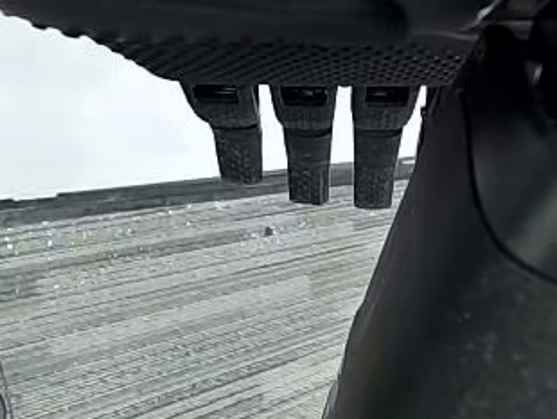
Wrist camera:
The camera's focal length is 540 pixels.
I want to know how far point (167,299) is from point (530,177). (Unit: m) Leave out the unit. 0.614
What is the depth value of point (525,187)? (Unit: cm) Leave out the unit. 5.7
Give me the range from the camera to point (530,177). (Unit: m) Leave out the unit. 0.057
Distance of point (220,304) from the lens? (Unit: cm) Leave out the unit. 67.1
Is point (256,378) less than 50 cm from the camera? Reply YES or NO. NO
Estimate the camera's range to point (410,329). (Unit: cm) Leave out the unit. 7.5
